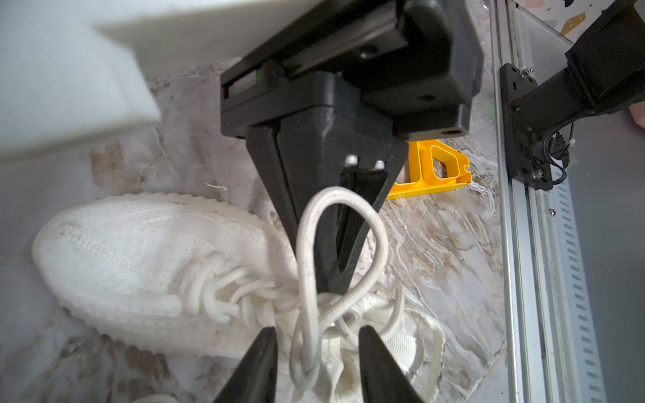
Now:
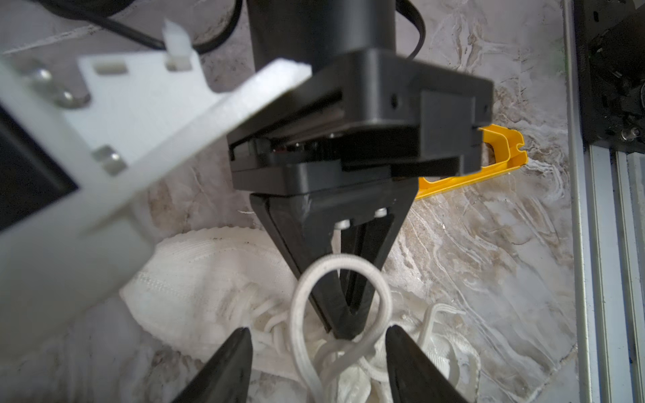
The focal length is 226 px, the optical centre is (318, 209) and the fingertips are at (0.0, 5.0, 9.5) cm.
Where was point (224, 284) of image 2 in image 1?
[182, 254]
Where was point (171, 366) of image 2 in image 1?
[90, 356]
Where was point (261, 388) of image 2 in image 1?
[208, 384]
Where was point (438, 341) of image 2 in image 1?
[407, 319]
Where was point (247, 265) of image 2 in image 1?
[214, 234]
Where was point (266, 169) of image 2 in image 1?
[281, 88]
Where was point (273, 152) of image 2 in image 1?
[287, 79]
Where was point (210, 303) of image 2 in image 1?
[161, 274]
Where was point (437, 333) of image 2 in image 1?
[409, 308]
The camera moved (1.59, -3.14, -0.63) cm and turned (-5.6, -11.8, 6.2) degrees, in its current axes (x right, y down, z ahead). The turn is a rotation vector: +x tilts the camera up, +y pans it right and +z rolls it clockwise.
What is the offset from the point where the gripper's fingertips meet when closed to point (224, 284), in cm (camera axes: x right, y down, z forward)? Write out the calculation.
In image 1: (182, 254)
Lens distortion: small
Without the rotation = (182, 254) rotated by (5.6, 11.8, -6.2) degrees = (244, 239)
Disparity in y = 239 - 284 = -45 px
Pixels from centre = 239 - 209 = 30 px
Depth = (focal length · move down - pixels from centre · move ahead) / disparity = (226 · (-3.14) - 30 · (-0.63)) / (-45) = (-709.64 - (-18.9)) / (-45) = -690.74 / (-45) = 15.3 cm
Right of the camera ≈ -6.4 cm
Down from the camera ≈ 4.8 cm
Offset = (right, down, depth) - fingertips = (-6.4, 4.8, 15.3) - (0.0, 5.0, 9.5) = (-6.4, -0.2, 5.8) cm
Would the fingertips close on that exact spot? no
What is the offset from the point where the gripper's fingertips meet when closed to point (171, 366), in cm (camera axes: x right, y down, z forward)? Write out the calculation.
In image 1: (90, 356)
Lens distortion: small, but non-square pixels can throw off triangulation
Depth ≈ 17.0 cm
Right of the camera ≈ -11.0 cm
Down from the camera ≈ 11.0 cm
Offset = (right, down, depth) - fingertips = (-11.0, 11.0, 17.0) - (0.0, 5.0, 9.5) = (-11.0, 6.0, 7.5) cm
Would the fingertips close on that exact spot? no
